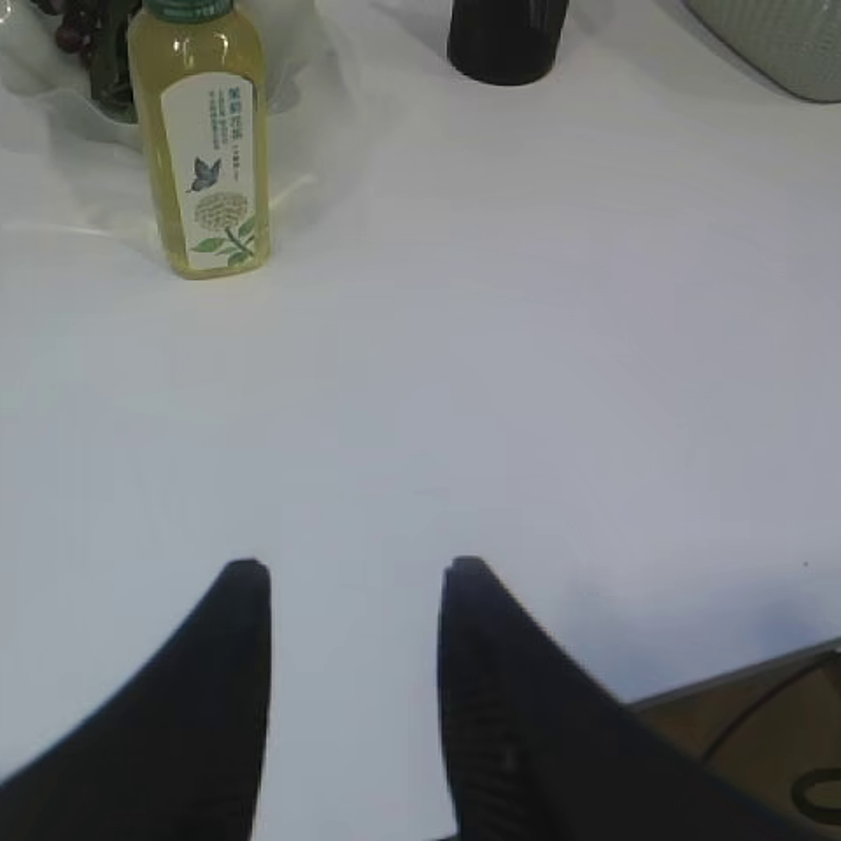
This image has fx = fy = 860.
For the next grasp on the bottle at [200, 156], shift left or shift right?
left
Where along the depth axis is the bottle at [200, 156], counting from the camera? Report lengths in cm. A rough figure will do.
43
Along the tool's up/down axis, how far is the bottle at [200, 156] from the gripper's pointing line? Report lengths in cm. A rough figure will do. Use signs: + is down.
-3
